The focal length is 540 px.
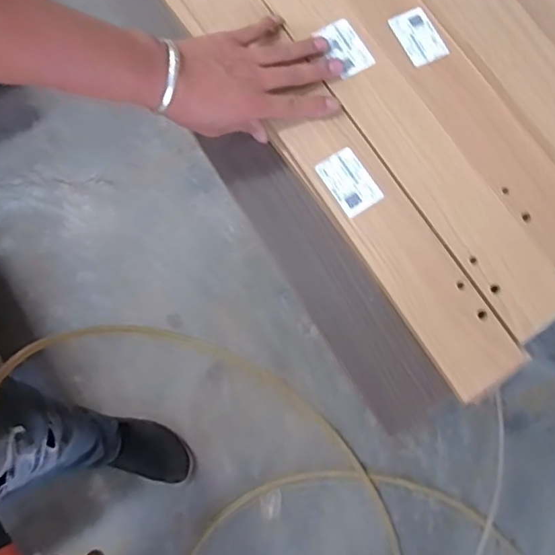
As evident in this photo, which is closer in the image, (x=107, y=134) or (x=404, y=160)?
(x=404, y=160)

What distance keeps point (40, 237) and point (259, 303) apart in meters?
0.499

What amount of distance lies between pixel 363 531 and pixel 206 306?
21.70 inches

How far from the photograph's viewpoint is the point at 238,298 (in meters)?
1.170

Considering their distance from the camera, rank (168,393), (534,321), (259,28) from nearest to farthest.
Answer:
(534,321)
(259,28)
(168,393)

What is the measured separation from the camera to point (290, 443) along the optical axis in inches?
43.66

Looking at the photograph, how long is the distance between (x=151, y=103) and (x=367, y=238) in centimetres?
22.3

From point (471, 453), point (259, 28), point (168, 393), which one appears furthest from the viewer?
point (168, 393)

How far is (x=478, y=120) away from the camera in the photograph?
504mm

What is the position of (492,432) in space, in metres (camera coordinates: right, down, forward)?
(0.427, 0.305, 1.043)

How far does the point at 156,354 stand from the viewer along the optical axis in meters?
1.164

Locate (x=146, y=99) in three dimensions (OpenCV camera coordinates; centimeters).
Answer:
(-11.0, -15.3, 46.8)

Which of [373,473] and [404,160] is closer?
[404,160]

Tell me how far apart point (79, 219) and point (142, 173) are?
16.9cm

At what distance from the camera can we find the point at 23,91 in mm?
1338

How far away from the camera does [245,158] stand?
54.8 centimetres

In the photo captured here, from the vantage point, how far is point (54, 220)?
1240mm

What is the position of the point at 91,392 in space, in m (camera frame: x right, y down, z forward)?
(-0.372, 0.230, 1.164)

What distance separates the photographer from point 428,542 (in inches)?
41.67

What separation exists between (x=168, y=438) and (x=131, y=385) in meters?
0.134

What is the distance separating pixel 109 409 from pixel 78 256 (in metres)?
0.333

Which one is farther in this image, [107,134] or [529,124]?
[107,134]

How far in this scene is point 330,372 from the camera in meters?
1.109
